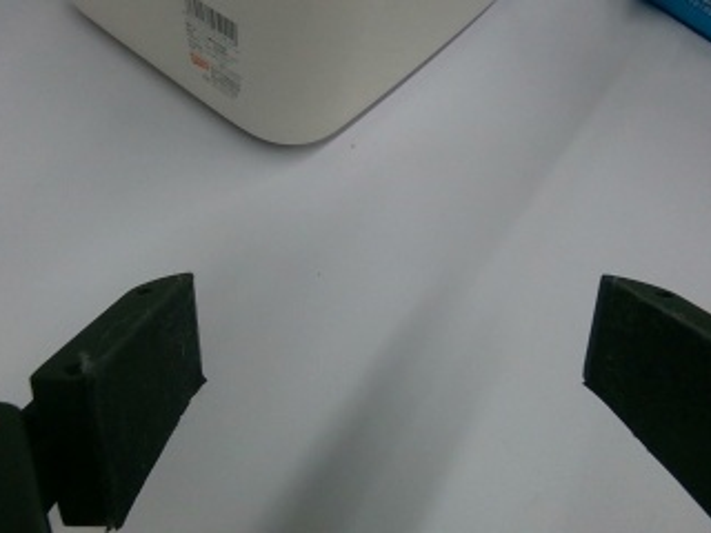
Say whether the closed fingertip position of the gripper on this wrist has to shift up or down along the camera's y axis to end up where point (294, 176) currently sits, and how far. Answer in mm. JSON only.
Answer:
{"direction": "up", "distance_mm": 48}

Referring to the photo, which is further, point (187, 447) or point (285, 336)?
point (285, 336)

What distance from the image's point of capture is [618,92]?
29.8 cm

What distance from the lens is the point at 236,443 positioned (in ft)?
0.527

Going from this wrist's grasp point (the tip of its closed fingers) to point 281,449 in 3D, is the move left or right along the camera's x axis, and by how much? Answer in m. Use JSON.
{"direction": "left", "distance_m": 0.034}

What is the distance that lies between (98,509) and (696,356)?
91 mm

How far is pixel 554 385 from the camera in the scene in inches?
7.64

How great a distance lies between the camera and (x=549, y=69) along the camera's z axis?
0.295m

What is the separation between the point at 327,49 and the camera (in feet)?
0.552

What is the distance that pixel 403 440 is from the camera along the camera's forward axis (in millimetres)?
172

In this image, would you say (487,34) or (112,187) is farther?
(487,34)

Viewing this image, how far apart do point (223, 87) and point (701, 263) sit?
243 millimetres

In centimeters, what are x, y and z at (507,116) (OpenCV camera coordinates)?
(8.4, -8.3, 26.6)

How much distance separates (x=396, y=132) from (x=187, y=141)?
101 mm

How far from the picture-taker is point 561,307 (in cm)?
21.3

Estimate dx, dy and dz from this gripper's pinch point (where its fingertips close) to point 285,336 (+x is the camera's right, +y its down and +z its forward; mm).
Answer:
(-35, 19, 68)

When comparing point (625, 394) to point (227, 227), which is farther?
point (227, 227)

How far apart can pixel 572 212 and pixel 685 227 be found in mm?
66

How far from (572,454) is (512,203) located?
0.116 meters

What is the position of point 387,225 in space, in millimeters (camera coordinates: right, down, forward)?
(14, -18, 215)

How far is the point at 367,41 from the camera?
179 mm

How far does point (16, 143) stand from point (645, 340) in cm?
23.3

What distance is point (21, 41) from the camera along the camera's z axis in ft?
0.741

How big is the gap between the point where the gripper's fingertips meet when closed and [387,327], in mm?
80

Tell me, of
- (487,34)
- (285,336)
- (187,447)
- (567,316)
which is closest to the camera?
(187,447)

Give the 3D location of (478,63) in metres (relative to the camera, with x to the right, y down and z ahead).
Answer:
(0.073, -0.120, 0.285)

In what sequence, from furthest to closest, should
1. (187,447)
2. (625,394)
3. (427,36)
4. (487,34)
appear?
(487,34) > (427,36) > (187,447) > (625,394)
